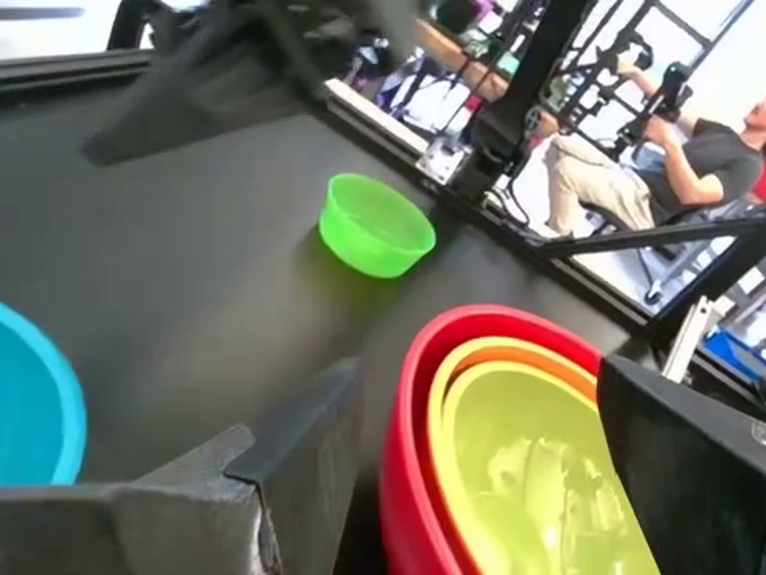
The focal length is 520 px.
Input: Ignore everything else; how wide is the lime green bowl near (374, 245)?
Output: Around 4 inches.
Input: depth from camera for the lime green bowl near (374, 245)
Output: Around 19 inches.
Input: The blue bowl near (2, 406) from the lime green bowl near (374, 245), distance?
Output: Around 12 inches.
